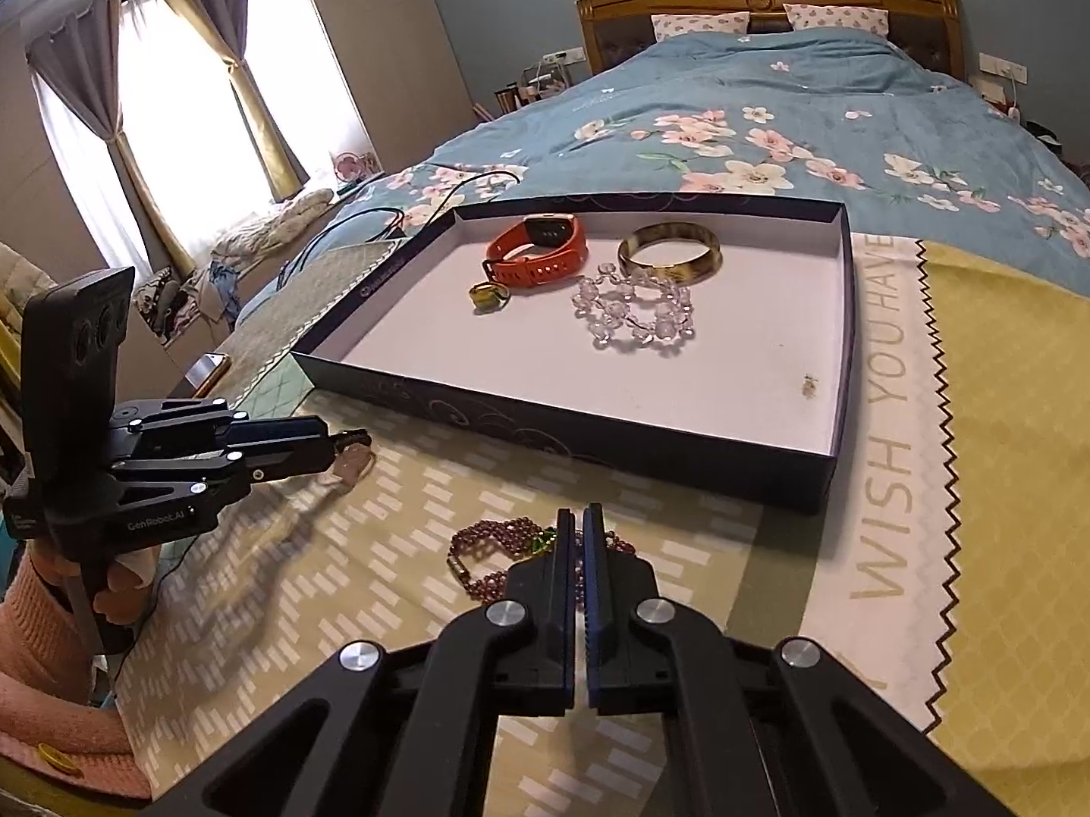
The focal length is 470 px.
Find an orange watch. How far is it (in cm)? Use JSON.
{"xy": [560, 233], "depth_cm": 29.7}
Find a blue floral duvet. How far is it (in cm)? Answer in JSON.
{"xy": [808, 114], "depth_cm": 70.6}
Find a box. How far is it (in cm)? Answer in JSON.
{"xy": [737, 411], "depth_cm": 17.8}
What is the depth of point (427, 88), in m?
2.15
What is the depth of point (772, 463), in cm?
12.9
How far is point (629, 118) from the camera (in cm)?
73.0
